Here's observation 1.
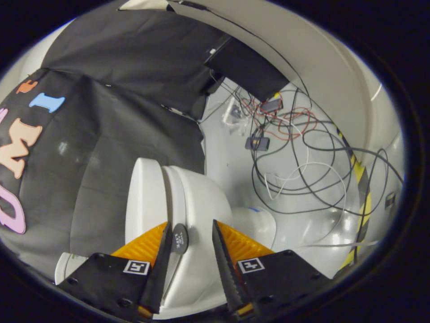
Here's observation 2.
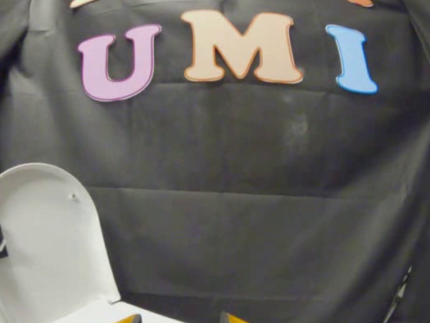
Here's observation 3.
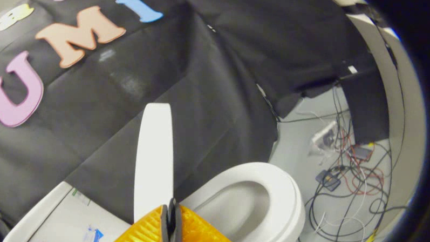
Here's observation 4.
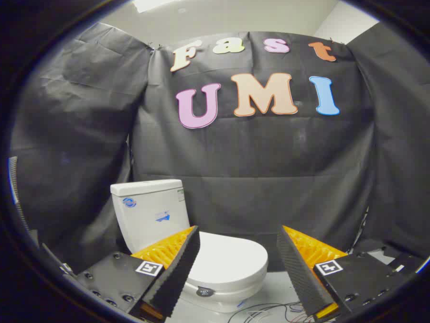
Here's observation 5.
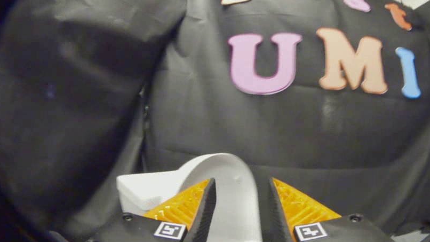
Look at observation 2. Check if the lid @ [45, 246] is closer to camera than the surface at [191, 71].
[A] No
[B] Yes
B
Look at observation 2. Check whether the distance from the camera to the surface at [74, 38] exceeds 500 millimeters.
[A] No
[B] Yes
B
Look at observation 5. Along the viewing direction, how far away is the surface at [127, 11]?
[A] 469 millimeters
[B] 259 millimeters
A
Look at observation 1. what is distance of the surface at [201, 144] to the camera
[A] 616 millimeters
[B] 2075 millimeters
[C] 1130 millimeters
C
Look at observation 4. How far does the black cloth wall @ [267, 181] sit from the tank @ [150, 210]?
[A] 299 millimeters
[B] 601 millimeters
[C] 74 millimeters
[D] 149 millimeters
B
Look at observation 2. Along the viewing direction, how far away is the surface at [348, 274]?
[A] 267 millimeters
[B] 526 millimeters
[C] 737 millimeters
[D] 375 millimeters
C
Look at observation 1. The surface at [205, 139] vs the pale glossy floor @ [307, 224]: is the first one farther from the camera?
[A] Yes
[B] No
A
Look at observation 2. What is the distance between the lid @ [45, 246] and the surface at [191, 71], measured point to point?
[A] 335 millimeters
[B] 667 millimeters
B
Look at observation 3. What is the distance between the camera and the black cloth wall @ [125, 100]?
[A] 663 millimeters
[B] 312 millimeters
A
